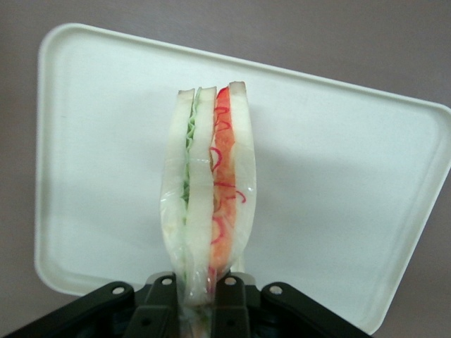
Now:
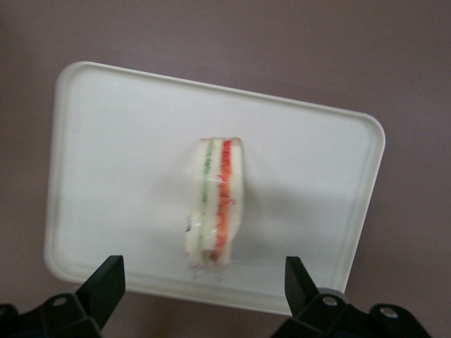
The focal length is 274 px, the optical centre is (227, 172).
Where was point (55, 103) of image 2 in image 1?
[37, 78]
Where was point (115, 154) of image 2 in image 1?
[115, 146]
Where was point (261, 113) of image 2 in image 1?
[302, 99]
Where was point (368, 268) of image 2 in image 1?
[417, 288]
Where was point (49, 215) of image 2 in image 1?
[37, 218]
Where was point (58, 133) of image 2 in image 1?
[44, 118]
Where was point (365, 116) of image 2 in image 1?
[436, 106]
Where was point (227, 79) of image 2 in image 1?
[261, 53]
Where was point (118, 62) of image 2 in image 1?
[118, 25]
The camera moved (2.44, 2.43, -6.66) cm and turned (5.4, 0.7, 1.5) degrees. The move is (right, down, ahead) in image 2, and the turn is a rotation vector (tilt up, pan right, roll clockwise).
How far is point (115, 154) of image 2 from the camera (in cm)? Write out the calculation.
Match in image 1: (115, 146)
Lens distortion: small
Without the rotation = (115, 146) rotated by (-5.4, -0.7, -1.5) degrees = (111, 175)
Shift in y = 175 - 154 = 21 px
Pixels from centre = 175 - 172 = 3 px
Depth = (focal length * move down - pixels from centre * move ahead) / shift = (274 * 2.43 - 3 * (-6.66)) / 21 = (665.82 - (-19.98)) / 21 = 685.8 / 21 = 32.7 cm
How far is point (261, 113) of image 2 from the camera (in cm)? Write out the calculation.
Match in image 1: (302, 99)
Lens distortion: small
Without the rotation = (302, 99) rotated by (-5.4, -0.7, -1.5) degrees = (295, 124)
Shift in x = 295 - 261 = 34 px
Pixels from centre = 295 - 227 = 68 px
Depth = (focal length * move right - pixels from centre * move ahead) / shift = (274 * 2.44 - 68 * (-6.66)) / 34 = (668.56 - (-452.88)) / 34 = 1121.44 / 34 = 33.0 cm
